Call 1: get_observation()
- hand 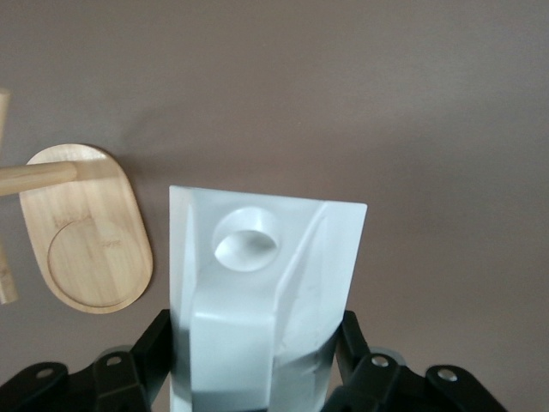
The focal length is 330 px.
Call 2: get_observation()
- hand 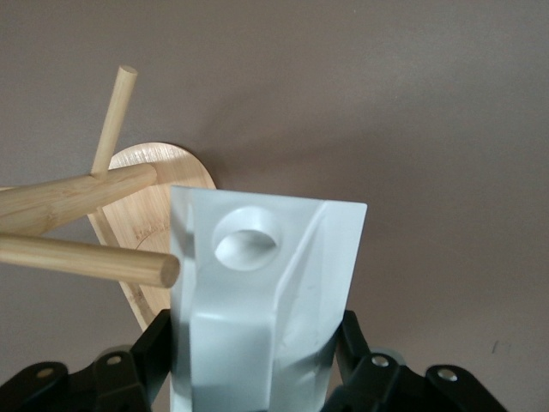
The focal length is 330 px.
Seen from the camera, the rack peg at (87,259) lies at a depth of 9.7 centimetres.
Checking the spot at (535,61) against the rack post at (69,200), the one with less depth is the rack post at (69,200).
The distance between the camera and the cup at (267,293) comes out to 12.3 centimetres.
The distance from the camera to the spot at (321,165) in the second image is 37.5 centimetres.
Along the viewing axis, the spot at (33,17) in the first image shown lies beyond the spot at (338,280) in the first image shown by 22.6 centimetres.
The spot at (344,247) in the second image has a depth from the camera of 14.3 centimetres.
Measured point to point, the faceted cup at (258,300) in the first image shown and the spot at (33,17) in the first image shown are 44.0 centimetres apart.
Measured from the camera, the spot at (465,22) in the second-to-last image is 40.2 centimetres away.
